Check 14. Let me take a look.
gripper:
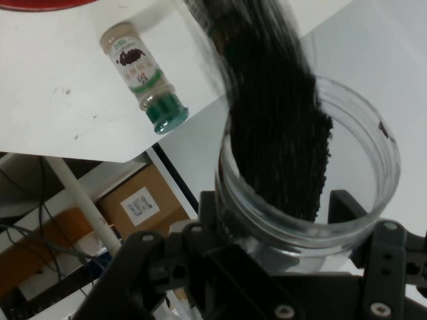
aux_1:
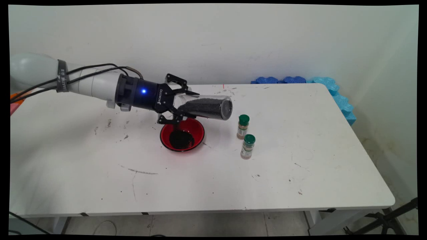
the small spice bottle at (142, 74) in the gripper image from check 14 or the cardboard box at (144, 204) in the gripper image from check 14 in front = The small spice bottle.
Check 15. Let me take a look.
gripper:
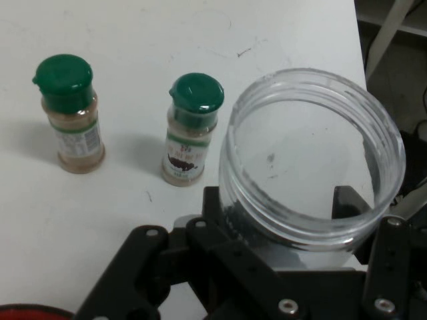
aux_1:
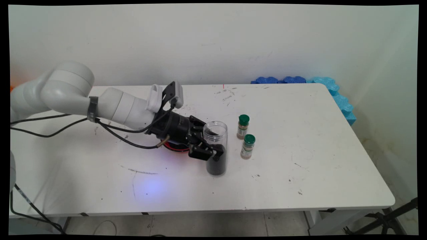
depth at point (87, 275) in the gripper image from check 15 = 29.9cm.
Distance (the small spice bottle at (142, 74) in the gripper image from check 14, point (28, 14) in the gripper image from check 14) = 10.4cm.
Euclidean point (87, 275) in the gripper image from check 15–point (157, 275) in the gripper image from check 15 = 18.6cm.
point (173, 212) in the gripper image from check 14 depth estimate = 132.0cm.
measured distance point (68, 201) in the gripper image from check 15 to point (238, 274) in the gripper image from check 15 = 25.6cm.
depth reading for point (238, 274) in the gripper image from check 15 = 10.6cm.
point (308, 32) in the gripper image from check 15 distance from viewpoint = 50.0cm.
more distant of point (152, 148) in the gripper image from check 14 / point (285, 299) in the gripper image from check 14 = Point (152, 148) in the gripper image from check 14.
